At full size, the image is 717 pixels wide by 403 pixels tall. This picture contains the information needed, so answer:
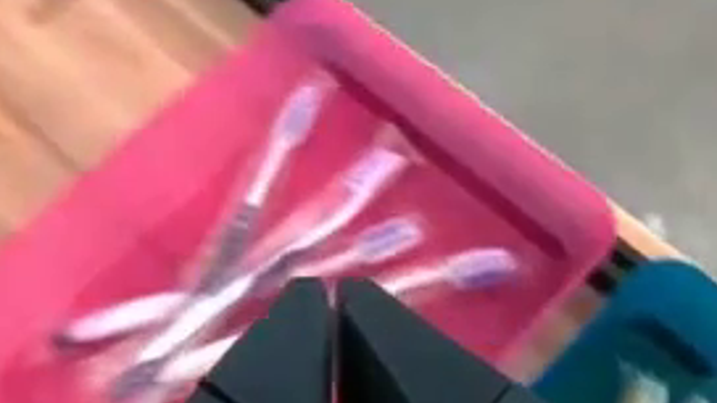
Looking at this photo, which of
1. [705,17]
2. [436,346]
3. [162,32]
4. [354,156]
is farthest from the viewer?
[705,17]

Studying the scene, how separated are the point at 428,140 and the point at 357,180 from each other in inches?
1.71

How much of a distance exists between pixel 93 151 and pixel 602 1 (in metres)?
1.244

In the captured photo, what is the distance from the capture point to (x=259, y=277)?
0.392 metres

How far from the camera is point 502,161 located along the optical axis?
40.1 centimetres

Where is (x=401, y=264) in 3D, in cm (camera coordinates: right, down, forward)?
(1.9, 3.0, 41.2)

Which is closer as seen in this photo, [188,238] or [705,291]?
[705,291]

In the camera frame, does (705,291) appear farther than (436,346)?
Yes

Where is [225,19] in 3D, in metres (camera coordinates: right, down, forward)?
(-0.077, -0.104, 0.483)

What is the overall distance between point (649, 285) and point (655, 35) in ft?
4.004

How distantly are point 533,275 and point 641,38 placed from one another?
1.181m

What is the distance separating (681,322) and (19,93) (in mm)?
353

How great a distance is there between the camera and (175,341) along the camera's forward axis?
1.212 ft

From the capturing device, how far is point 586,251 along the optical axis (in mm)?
370

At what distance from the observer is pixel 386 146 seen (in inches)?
17.01

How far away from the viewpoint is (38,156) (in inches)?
17.55

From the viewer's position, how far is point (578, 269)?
14.29 inches

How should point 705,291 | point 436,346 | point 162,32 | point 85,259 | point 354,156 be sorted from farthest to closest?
point 162,32 → point 354,156 → point 85,259 → point 705,291 → point 436,346

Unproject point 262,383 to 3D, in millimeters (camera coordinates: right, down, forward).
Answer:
(-9, 16, 75)

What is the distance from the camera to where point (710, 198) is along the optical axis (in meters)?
1.367

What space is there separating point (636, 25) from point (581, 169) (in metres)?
0.301

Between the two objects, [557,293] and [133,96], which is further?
[133,96]

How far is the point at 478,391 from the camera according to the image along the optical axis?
0.075 meters
